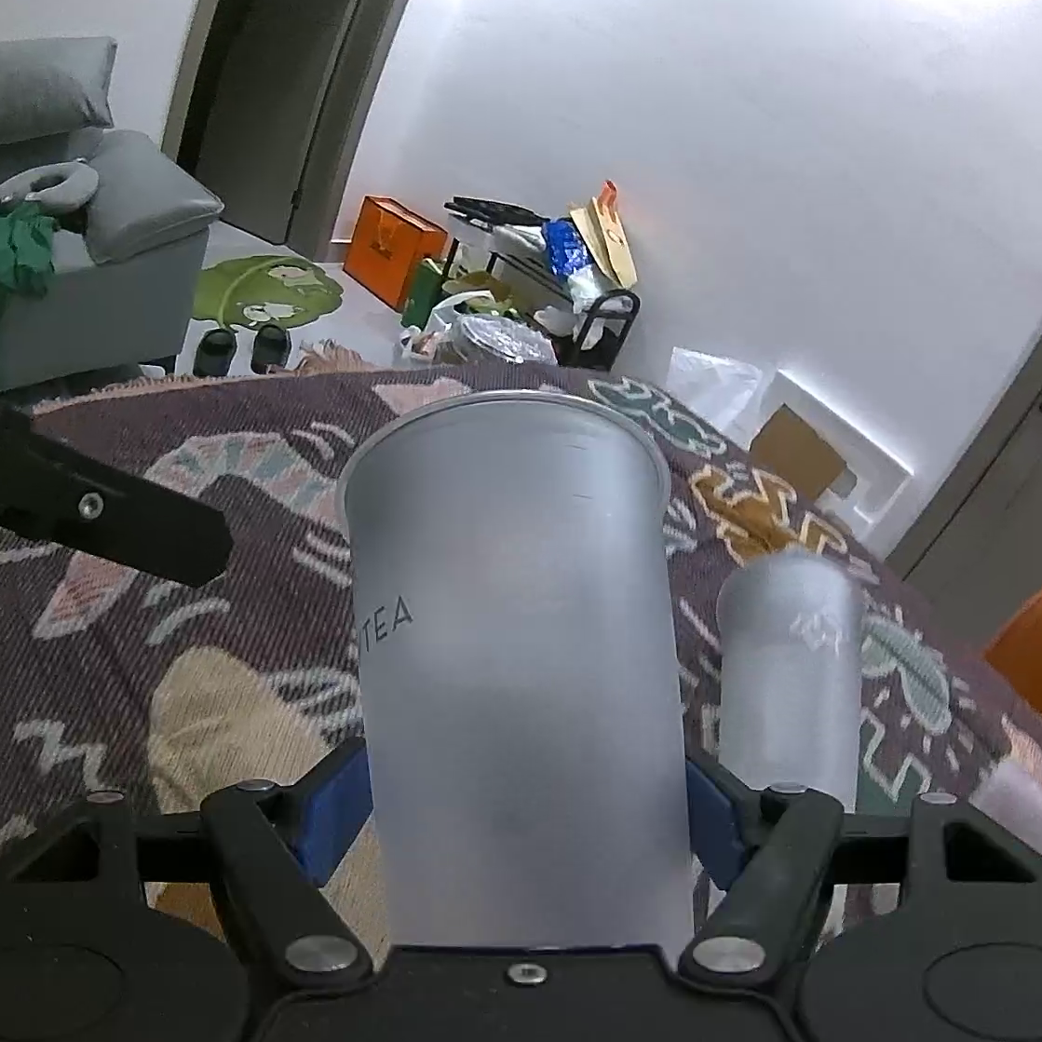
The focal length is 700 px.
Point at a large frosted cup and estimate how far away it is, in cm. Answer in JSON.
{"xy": [516, 644], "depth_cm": 11.3}
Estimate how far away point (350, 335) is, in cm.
214.0
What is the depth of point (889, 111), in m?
1.24
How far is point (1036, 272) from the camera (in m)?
1.15
